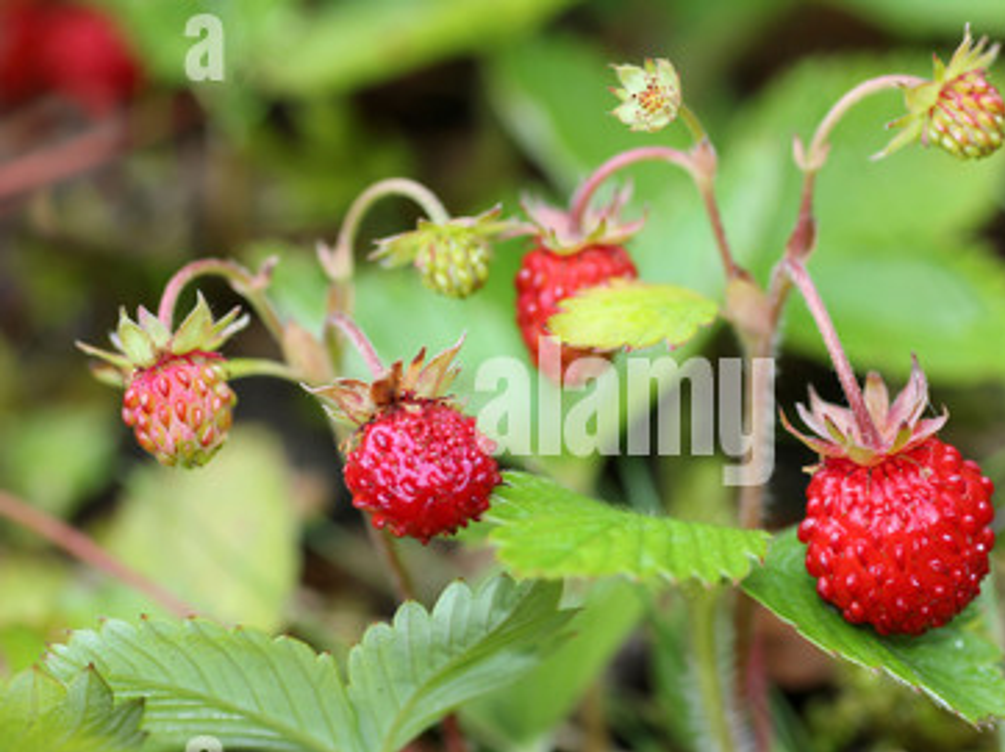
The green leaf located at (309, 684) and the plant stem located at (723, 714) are 33 mm apart.
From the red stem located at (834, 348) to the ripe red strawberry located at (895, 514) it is 12 mm.
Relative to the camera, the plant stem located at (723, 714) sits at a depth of 166 mm.
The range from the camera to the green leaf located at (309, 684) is 151 mm.
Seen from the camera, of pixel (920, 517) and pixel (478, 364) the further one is pixel (478, 364).
